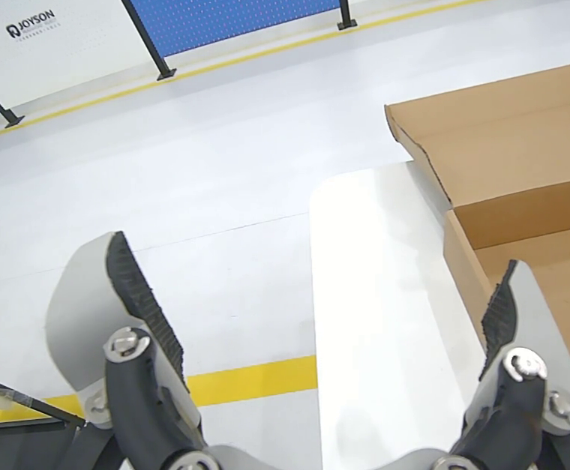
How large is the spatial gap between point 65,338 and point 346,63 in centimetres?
247.2

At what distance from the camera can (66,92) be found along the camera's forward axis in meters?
2.921

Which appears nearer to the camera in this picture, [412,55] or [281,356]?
[281,356]

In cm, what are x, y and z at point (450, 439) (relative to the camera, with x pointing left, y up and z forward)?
(-12.5, -15.6, 25.3)

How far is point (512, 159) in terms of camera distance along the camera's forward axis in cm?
36.7

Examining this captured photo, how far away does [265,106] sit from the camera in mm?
2114

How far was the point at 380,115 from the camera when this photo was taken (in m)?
1.765

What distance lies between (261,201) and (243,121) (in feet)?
2.332

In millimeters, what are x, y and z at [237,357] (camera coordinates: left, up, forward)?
(145, -375, 1105)

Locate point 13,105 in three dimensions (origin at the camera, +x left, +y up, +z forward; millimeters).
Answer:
(2100, 1002, 2893)

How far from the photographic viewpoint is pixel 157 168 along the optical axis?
1948mm

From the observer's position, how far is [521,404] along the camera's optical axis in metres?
0.070

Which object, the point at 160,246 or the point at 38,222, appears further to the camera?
the point at 38,222

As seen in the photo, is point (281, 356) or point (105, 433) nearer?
point (105, 433)

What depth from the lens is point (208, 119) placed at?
7.144 feet

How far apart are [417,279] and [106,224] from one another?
1.667 metres

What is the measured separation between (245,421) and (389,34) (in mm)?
2503

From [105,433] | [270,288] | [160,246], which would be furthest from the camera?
[160,246]

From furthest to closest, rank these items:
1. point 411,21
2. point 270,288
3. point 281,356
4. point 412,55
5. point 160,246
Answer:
point 411,21 > point 412,55 > point 160,246 > point 270,288 > point 281,356

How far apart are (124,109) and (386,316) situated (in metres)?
2.695

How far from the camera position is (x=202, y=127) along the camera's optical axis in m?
2.120

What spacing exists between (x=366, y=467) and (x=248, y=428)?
2.614 feet

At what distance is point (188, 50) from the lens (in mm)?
2796
